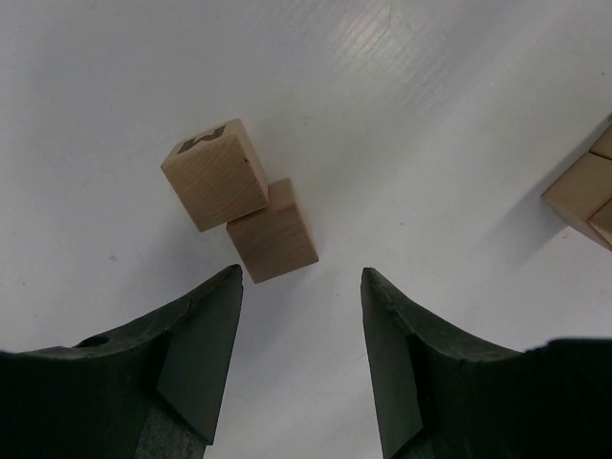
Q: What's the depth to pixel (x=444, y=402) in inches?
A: 2.1 inches
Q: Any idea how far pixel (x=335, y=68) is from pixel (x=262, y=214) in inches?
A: 2.6 inches
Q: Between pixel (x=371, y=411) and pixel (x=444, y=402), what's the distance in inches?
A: 8.9 inches
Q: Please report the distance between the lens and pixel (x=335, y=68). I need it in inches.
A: 6.0 inches
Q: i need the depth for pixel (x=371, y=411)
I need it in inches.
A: 10.0 inches
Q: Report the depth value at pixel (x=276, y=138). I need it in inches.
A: 6.4 inches
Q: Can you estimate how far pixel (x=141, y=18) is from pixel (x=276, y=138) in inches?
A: 2.6 inches
